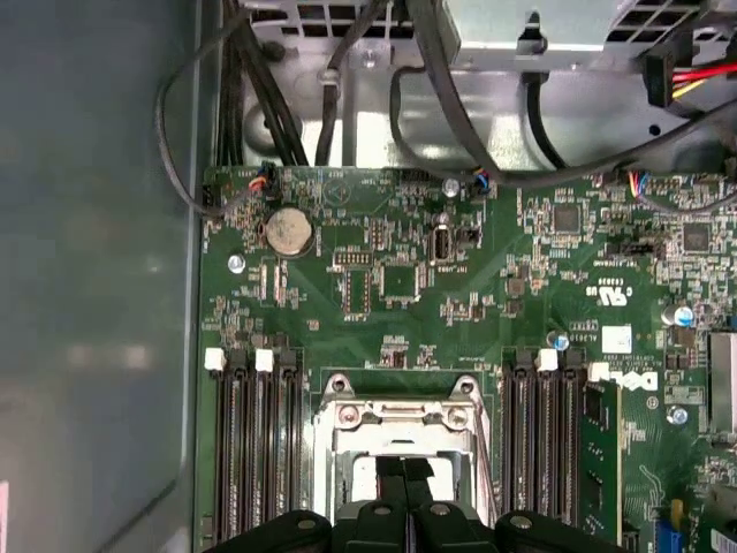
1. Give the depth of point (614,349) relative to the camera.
About 0.199 m.
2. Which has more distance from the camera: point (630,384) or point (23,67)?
Point (630,384).
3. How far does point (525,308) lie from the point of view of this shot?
About 0.201 m.
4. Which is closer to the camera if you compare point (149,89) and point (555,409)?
Point (149,89).
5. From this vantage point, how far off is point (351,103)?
About 0.219 m.
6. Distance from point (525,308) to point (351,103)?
About 0.126 m.
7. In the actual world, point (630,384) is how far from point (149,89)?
About 0.227 m.
